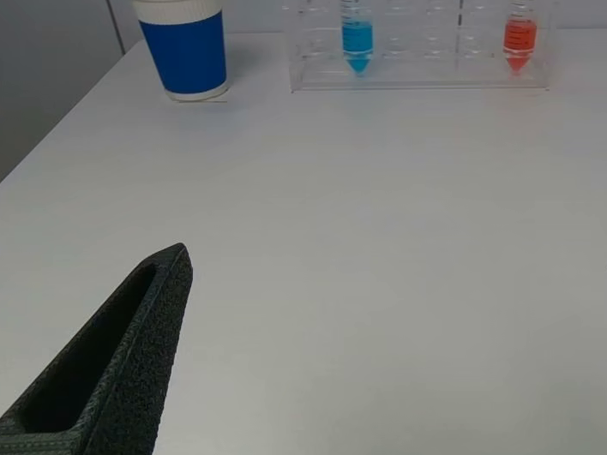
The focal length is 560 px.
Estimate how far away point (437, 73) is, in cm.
52.7
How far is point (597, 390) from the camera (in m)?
0.26
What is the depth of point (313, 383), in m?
0.27
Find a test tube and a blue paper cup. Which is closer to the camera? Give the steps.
Test tube: pixel (357, 32), depth ≈ 49.7 cm
Blue paper cup: pixel (178, 3), depth ≈ 44.9 cm
Comparison: 44.9 < 49.7
Closer: blue paper cup
